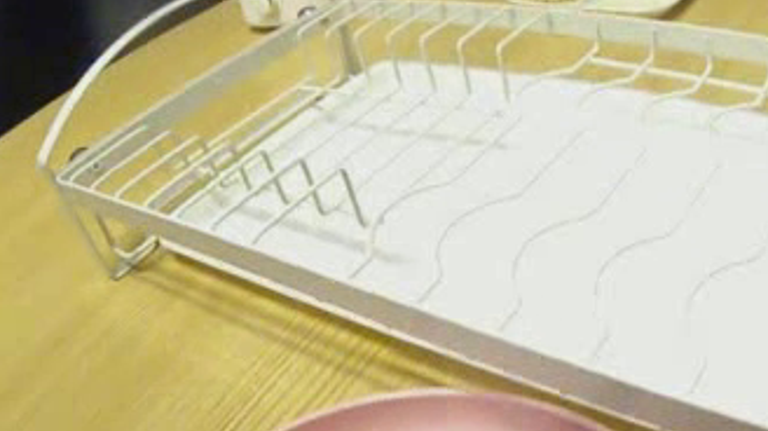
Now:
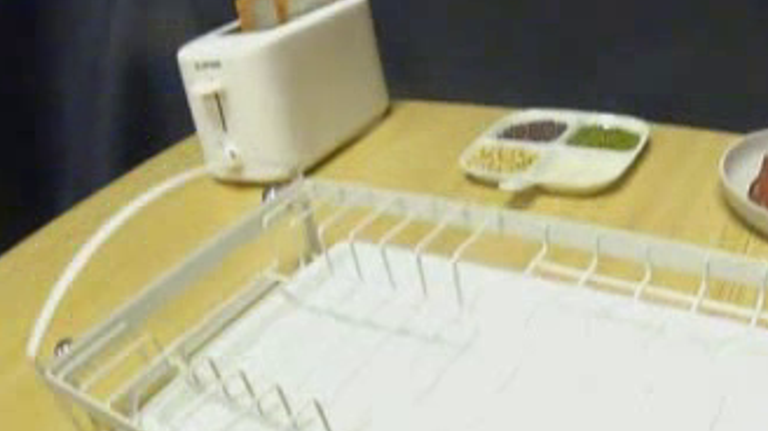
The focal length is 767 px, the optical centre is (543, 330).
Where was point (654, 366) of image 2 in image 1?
[719, 169]
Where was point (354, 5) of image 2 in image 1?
out of view
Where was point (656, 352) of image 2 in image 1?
[721, 156]
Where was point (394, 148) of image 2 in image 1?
out of view
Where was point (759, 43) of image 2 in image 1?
out of view
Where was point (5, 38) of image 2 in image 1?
out of view
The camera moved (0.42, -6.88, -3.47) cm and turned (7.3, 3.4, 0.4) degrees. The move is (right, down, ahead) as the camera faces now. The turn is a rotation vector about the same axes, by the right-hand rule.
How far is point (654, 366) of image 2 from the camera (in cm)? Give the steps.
Same point in image 1: (719, 169)
Lens distortion: too large to triangulate
Depth by eye ≈ 42.3 cm
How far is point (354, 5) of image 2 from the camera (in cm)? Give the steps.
Same point in image 1: out of view, so can't triangulate
Depth by eye ≈ 68.5 cm
